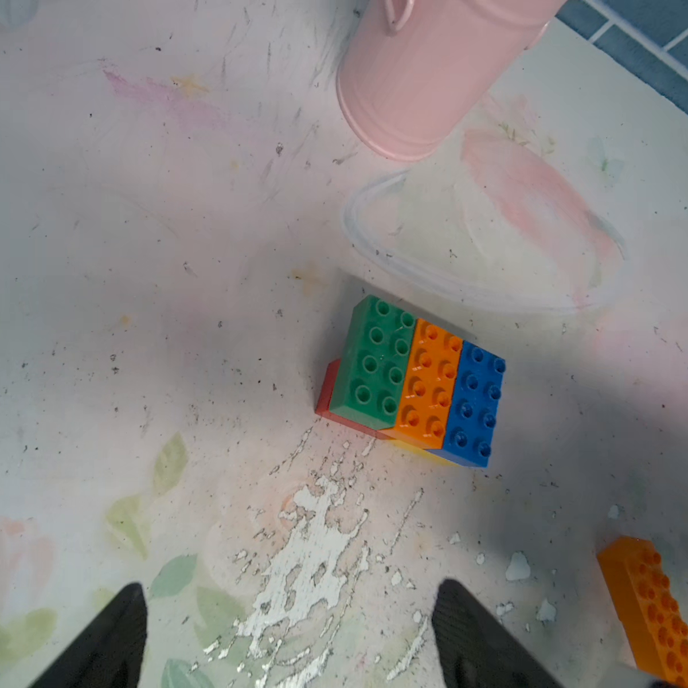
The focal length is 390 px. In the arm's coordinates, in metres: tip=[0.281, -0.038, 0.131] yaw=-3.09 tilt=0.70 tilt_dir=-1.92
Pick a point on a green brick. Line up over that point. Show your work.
Green brick: pixel (366, 395)
Going straight down, the gripper lands at: (218, 504)
Gap right in the image ~ 0.070 m
Gap up in the image ~ 0.054 m
Image right, in the arm's axes = (cos(yaw), sin(yaw)) = (cos(-3.09), sin(-3.09)) = (-0.999, -0.052)
Image up, in the arm's axes = (-sin(yaw), cos(yaw)) = (0.052, -0.999)
Move = gap right * image right + gap up * image up = 0.070 * (-0.999, -0.052) + 0.054 * (0.052, -0.999) = (-0.067, -0.058) m
Target = tip + move = (0.281, -0.038) + (-0.067, -0.058) = (0.214, -0.096) m
Length of the move = sqrt((-0.067)**2 + (-0.058)**2) = 0.089 m
Lined up already (within 0.02 m)? 0.089 >= 0.02, so no
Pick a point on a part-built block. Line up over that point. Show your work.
Part-built block: pixel (435, 347)
Going straight down, the gripper lands at: (218, 504)
Gap right in the image ~ 0.117 m
Gap up in the image ~ 0.082 m
Image right, in the arm's axes = (cos(yaw), sin(yaw)) = (cos(-3.09), sin(-3.09)) = (-0.999, -0.052)
Image up, in the arm's axes = (-sin(yaw), cos(yaw)) = (0.052, -0.999)
Move = gap right * image right + gap up * image up = 0.117 * (-0.999, -0.052) + 0.082 * (0.052, -0.999) = (-0.113, -0.088) m
Target = tip + move = (0.281, -0.038) + (-0.113, -0.088) = (0.168, -0.126) m
Length of the move = sqrt((-0.113)**2 + (-0.088)**2) = 0.143 m
Lined up already (within 0.02 m)? 0.143 >= 0.02, so no
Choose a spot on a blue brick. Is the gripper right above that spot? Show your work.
Blue brick: pixel (473, 414)
Going straight down, the gripper lands at: (218, 504)
Gap right in the image ~ 0.138 m
Gap up in the image ~ 0.046 m
Image right, in the arm's axes = (cos(yaw), sin(yaw)) = (cos(-3.09), sin(-3.09)) = (-0.999, -0.052)
Image up, in the arm's axes = (-sin(yaw), cos(yaw)) = (0.052, -0.999)
Move = gap right * image right + gap up * image up = 0.138 * (-0.999, -0.052) + 0.046 * (0.052, -0.999) = (-0.135, -0.053) m
Target = tip + move = (0.281, -0.038) + (-0.135, -0.053) = (0.146, -0.091) m
Length of the move = sqrt((-0.135)**2 + (-0.053)**2) = 0.145 m
Lined up (within 0.02 m)? 0.145 >= 0.02, so no
